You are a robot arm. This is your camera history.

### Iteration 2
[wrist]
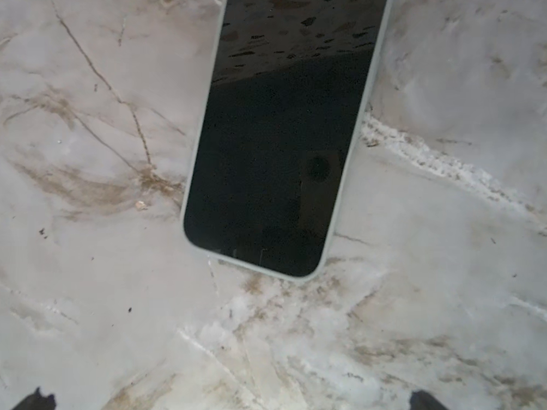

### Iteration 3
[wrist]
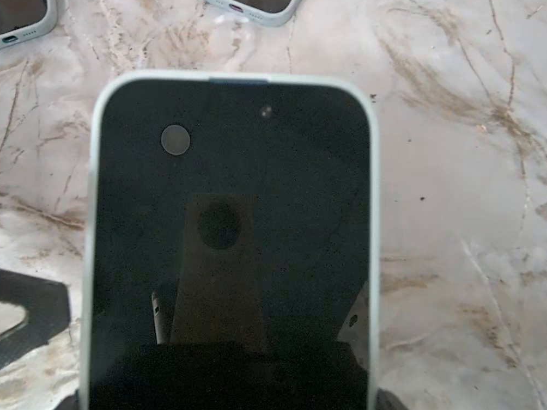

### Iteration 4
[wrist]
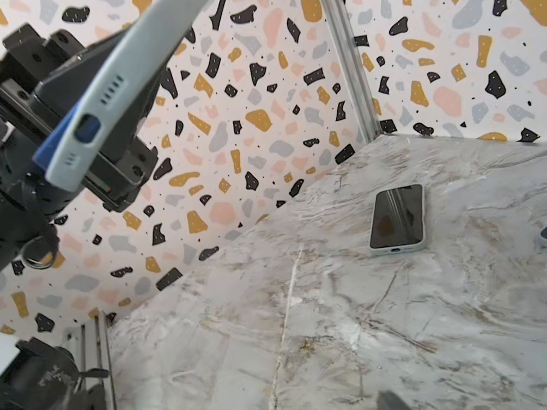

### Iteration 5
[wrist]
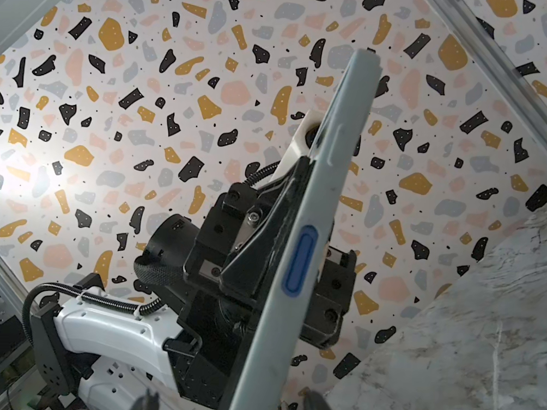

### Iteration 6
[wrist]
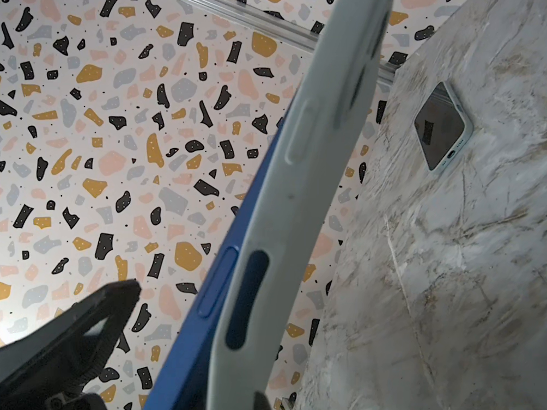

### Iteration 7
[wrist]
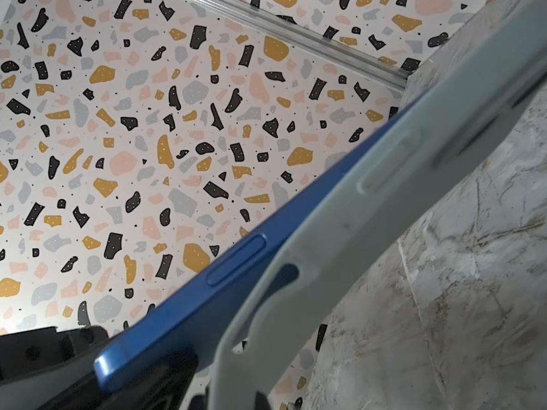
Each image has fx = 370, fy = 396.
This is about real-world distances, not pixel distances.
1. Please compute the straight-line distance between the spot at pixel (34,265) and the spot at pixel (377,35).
88.4 cm.
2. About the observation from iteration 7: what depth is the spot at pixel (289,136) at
86.8 cm.
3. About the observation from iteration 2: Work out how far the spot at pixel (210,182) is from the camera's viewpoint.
17.8 cm.
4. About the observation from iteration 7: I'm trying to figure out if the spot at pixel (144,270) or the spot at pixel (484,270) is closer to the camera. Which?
The spot at pixel (484,270).
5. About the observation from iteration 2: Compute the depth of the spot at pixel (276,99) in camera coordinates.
17.2 cm.
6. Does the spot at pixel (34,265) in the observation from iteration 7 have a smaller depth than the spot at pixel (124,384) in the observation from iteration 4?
No.
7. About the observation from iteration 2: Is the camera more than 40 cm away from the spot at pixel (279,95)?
No.
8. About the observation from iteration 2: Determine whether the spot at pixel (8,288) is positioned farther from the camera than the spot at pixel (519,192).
Yes.
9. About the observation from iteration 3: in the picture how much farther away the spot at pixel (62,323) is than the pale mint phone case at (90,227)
3.7 cm.
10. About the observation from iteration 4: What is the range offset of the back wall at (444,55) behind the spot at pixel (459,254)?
21.2 cm.
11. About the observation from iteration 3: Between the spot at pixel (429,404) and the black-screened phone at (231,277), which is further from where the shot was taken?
The spot at pixel (429,404).
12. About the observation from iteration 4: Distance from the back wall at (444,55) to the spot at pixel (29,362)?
77.0 cm.
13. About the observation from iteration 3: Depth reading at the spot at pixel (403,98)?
24.2 cm.
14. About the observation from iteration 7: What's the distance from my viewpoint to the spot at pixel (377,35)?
81.9 cm.
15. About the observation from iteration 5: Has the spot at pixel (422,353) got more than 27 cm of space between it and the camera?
Yes.
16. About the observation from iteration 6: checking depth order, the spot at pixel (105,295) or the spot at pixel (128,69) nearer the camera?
The spot at pixel (105,295).
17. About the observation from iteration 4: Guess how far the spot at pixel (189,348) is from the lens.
52.1 cm.
